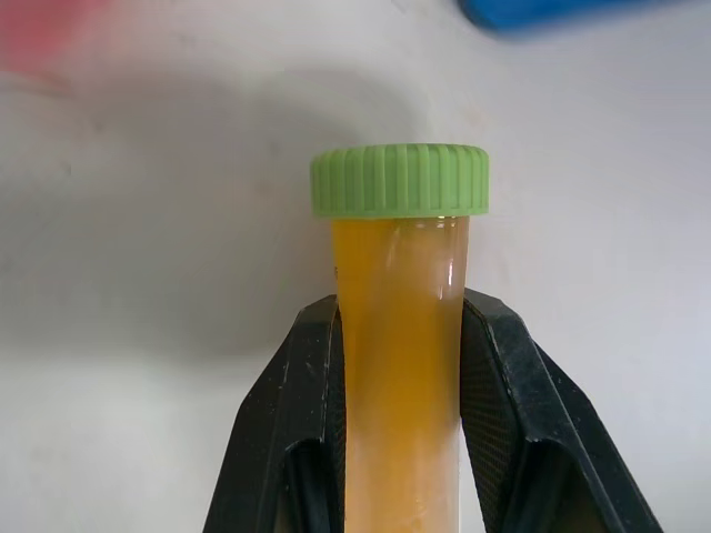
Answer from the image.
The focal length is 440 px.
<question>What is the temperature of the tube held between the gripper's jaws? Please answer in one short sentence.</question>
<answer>The temperature of the tube cannot be determined from the photo.</answer>
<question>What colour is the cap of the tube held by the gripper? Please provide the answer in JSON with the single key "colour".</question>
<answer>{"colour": "green"}</answer>
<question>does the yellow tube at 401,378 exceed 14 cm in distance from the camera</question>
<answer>Nope.</answer>
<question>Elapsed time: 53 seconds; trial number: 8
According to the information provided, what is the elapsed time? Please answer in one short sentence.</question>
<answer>The elapsed time is 53 seconds.</answer>
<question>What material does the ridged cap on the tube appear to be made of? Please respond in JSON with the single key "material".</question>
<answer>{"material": "plastic"}</answer>
